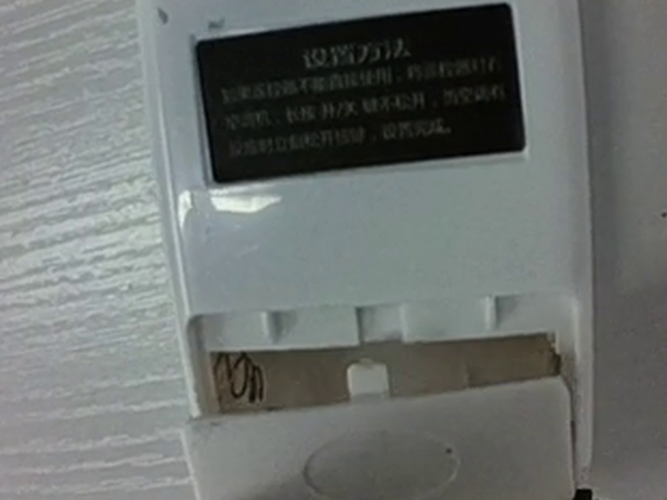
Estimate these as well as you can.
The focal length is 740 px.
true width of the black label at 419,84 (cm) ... 1.7
